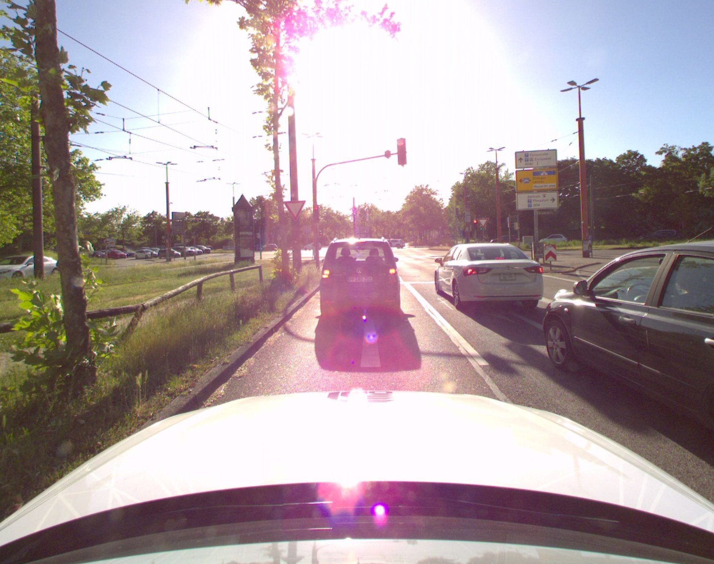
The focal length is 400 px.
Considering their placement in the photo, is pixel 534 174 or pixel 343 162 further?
pixel 534 174

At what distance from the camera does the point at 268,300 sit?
887cm

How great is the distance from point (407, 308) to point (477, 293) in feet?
4.79

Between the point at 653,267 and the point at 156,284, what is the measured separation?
15097mm

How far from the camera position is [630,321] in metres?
3.53

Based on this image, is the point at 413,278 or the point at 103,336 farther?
the point at 413,278

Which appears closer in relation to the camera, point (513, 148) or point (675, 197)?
point (513, 148)

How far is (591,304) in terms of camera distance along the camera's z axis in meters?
4.09

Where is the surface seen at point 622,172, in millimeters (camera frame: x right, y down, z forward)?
(39874, -16378, 59055)

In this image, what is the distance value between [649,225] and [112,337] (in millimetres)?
74780

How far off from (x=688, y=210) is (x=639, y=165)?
35.9ft

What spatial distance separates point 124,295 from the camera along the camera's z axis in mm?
11975

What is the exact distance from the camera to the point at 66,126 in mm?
3553

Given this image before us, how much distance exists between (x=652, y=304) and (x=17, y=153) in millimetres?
33050

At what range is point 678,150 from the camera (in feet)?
201

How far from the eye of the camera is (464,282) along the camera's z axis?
852cm

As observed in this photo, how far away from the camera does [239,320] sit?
7.06 m

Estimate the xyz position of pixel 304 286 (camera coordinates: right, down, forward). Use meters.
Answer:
(-1.63, 0.13, 12.31)

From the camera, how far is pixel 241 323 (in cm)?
683

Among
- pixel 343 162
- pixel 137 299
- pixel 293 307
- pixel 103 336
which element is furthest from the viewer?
pixel 343 162

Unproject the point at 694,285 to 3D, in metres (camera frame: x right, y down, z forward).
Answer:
(2.66, 0.02, 3.20)

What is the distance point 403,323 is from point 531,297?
2.74 m

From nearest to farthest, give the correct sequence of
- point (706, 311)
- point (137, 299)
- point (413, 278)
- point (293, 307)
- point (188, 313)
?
point (706, 311)
point (137, 299)
point (188, 313)
point (293, 307)
point (413, 278)
